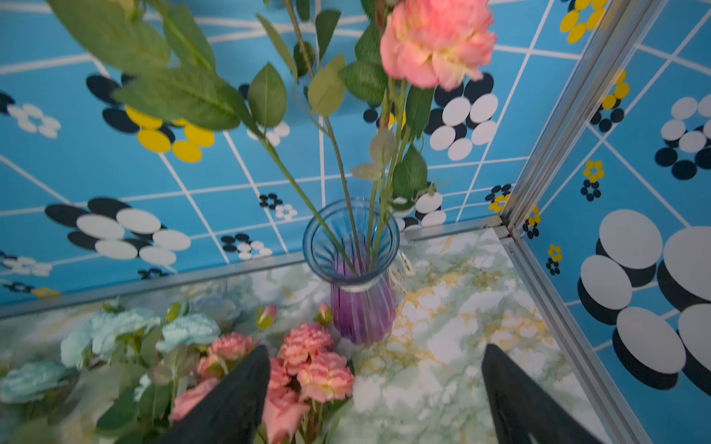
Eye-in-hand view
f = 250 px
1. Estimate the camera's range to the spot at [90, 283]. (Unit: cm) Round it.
49
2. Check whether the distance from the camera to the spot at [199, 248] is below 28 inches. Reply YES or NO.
YES
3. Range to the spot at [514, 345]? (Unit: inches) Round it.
16
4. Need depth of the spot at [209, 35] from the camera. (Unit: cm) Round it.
26
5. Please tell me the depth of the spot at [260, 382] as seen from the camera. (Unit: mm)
95
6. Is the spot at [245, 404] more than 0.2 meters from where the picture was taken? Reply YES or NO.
NO
